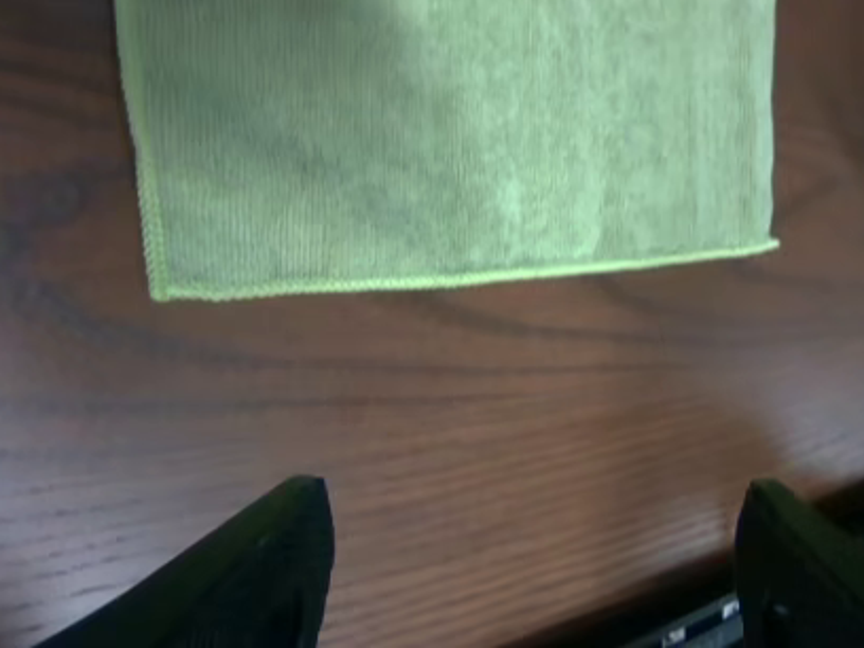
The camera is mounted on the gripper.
Relative to my fingers, the cloth at (450,66) is on my left.
The approach-axis offset between the TCP and the cloth at (450,66) is 19.1 centimetres.
In the camera picture, the vertical way to aim at the cloth at (450,66) is up.
